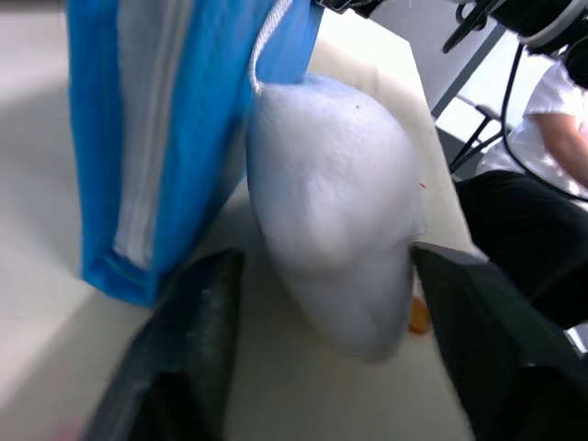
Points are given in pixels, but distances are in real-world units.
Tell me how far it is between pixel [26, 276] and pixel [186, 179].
approx. 0.049m

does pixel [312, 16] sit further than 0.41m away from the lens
no

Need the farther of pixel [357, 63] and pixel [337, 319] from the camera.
pixel [357, 63]

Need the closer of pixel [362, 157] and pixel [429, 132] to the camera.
pixel [362, 157]

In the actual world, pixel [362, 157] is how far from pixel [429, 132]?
approx. 0.263m

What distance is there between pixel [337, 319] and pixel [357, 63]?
approx. 0.347m

